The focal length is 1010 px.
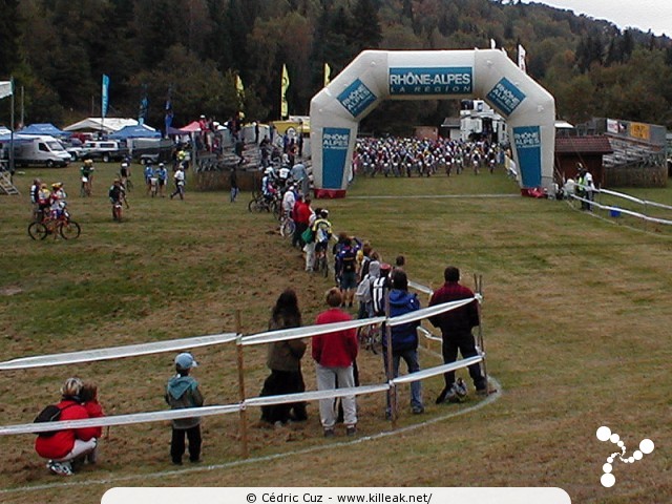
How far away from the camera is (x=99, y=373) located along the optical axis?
48.0 feet

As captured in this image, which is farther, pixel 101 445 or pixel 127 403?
pixel 127 403

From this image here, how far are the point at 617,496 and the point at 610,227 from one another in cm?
2183

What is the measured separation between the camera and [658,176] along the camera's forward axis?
45875 mm

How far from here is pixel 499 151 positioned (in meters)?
57.3

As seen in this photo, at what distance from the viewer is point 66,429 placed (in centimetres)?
957

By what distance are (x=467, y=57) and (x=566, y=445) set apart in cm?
2830

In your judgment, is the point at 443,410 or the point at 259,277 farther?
the point at 259,277

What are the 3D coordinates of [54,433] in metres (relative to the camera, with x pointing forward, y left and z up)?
(9.60, 2.67, -1.72)

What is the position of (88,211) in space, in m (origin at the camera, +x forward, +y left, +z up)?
(32.31, 7.88, 1.29)

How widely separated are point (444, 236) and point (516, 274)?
576 cm

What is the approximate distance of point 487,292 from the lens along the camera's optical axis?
1900 cm

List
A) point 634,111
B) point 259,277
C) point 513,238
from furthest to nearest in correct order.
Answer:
point 634,111 → point 513,238 → point 259,277

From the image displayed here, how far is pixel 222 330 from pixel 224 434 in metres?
6.18

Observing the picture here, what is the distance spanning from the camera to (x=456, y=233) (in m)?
27.1

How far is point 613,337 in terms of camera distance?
1448 cm

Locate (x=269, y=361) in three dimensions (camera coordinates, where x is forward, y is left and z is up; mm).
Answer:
(10969, 721, -1187)

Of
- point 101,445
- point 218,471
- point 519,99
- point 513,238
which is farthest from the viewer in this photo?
point 519,99

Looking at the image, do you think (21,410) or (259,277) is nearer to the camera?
(21,410)

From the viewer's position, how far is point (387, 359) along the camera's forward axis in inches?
419

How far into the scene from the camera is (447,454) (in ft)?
27.7

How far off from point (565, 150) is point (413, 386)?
32086mm

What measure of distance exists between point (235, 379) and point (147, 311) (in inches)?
221
